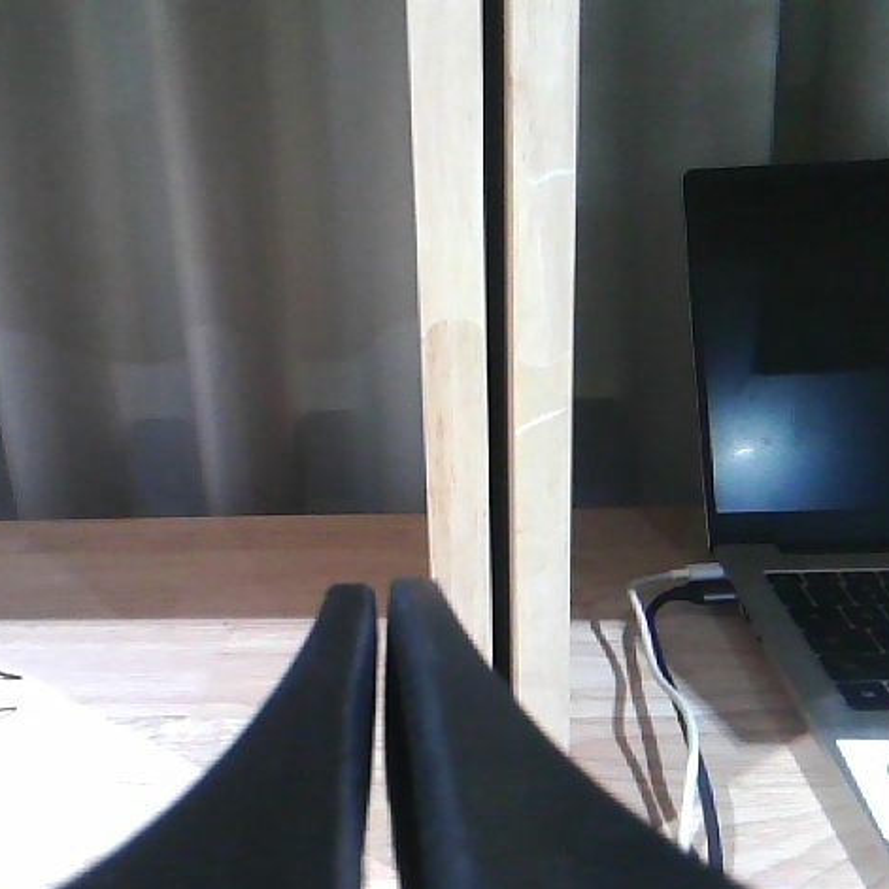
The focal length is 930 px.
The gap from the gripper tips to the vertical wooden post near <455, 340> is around 139 millimetres.
